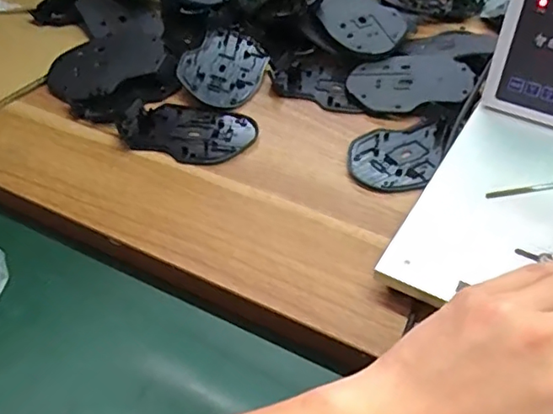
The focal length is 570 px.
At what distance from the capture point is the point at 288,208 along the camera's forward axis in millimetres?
432

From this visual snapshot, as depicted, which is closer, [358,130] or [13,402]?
[13,402]

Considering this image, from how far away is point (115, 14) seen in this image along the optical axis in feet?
1.97

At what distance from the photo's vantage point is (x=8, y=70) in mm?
701

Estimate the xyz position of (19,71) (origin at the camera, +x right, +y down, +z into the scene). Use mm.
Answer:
(-320, -168, 710)

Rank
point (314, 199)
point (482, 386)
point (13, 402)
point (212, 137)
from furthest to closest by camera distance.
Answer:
point (212, 137), point (314, 199), point (13, 402), point (482, 386)

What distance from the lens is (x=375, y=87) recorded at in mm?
527

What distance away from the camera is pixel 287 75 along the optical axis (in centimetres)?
55.2

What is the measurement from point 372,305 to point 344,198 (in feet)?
0.33

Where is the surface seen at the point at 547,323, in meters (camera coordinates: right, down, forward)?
(0.113, 0.048, 0.237)

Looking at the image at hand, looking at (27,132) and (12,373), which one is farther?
(27,132)

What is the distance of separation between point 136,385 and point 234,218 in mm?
135

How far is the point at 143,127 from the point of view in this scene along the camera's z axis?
1.625 feet

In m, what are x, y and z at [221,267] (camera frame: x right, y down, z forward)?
(-0.038, 0.041, 0.391)

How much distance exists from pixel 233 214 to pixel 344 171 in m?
0.10

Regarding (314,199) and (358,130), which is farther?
(358,130)

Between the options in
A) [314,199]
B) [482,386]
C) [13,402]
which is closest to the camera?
[482,386]

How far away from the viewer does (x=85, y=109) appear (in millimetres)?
507

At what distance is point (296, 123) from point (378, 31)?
0.14 metres

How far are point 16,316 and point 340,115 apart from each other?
0.31 metres

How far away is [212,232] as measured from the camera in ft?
1.35

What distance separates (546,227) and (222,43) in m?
0.35

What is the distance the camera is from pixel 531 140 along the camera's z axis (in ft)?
1.46
